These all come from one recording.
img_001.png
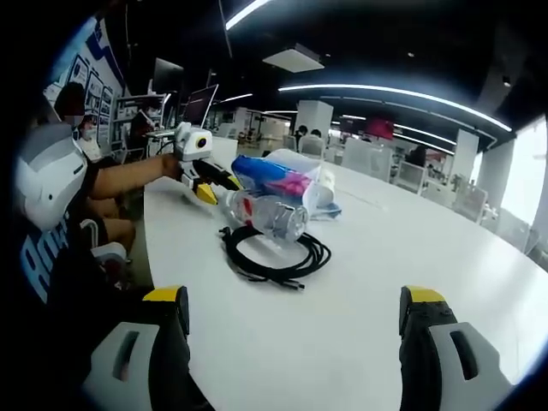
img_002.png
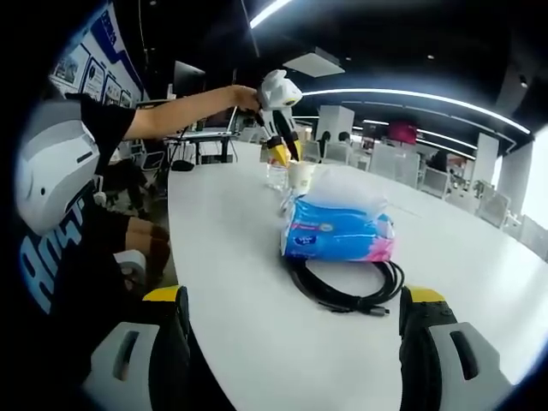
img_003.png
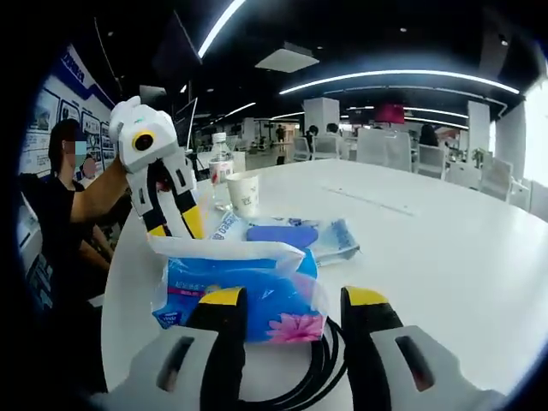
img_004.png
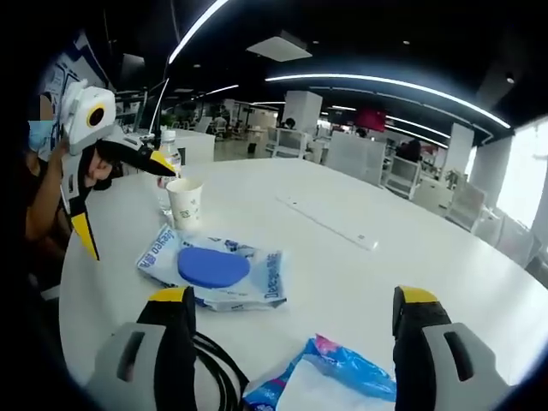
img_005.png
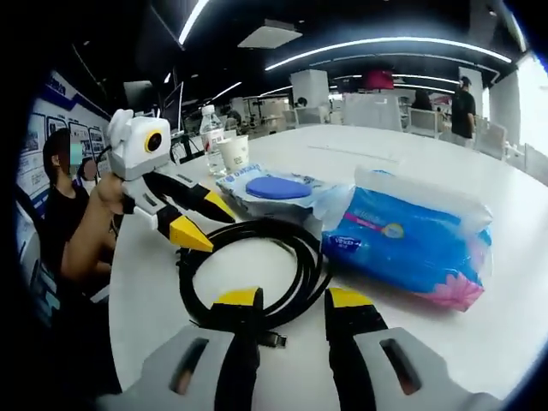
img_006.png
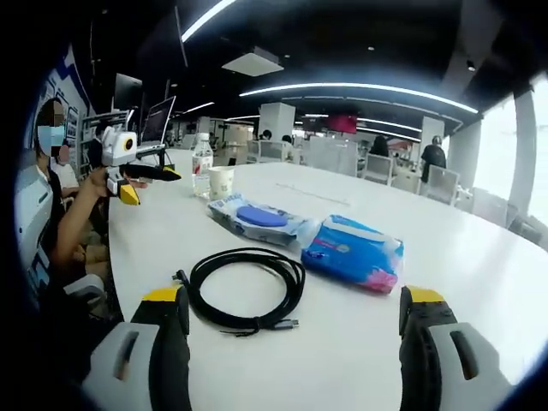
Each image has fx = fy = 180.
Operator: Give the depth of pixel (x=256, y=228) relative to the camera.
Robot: about 29.8 cm
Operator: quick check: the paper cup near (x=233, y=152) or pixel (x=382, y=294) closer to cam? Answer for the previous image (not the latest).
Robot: pixel (x=382, y=294)
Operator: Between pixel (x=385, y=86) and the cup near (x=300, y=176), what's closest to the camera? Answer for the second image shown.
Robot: the cup near (x=300, y=176)
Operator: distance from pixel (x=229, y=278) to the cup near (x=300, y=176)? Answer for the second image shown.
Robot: about 31.0 cm
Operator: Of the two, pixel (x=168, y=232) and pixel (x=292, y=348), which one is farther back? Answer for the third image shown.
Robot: pixel (x=168, y=232)
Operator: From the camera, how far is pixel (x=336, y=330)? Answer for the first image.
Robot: about 14.5 cm
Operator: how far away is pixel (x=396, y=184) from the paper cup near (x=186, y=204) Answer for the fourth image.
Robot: about 258.3 cm
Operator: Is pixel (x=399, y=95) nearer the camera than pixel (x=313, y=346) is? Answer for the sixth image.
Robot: no
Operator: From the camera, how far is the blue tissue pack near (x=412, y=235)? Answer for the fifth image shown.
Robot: about 11.1 cm
